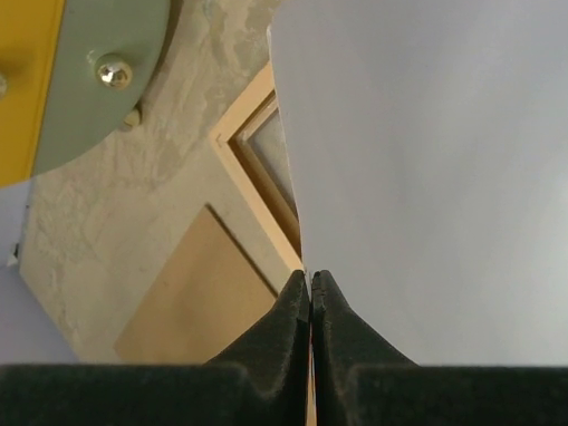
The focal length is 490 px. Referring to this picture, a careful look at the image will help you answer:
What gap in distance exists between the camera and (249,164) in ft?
1.124

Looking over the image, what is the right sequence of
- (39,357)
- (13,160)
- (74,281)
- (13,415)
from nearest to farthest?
(13,415) < (13,160) < (74,281) < (39,357)

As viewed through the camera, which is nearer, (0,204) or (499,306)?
(499,306)

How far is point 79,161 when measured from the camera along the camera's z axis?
1.680ft

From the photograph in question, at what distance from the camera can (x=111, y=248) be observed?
0.527 meters

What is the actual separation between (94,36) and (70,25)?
0.061ft

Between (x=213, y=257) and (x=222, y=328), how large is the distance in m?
0.071

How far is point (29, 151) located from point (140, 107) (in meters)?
0.103

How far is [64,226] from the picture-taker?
585 mm

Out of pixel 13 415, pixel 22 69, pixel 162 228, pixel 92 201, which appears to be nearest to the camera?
pixel 13 415

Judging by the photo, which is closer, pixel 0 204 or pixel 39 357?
pixel 0 204

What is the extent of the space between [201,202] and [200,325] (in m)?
0.129

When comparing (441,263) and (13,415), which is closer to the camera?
(13,415)

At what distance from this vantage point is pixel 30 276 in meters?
0.704

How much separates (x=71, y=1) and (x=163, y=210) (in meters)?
0.205

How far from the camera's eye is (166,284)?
18.79 inches

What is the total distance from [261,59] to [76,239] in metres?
0.364

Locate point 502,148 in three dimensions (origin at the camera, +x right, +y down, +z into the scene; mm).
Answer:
(107, -31, 230)

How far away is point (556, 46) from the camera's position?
0.204 meters

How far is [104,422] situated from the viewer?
32 millimetres

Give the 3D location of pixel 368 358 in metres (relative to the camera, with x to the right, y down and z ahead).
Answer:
(0.014, 0.025, 0.080)

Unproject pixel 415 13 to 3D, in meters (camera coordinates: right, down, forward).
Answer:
(0.062, -0.093, 0.225)

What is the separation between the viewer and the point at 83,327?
644 millimetres
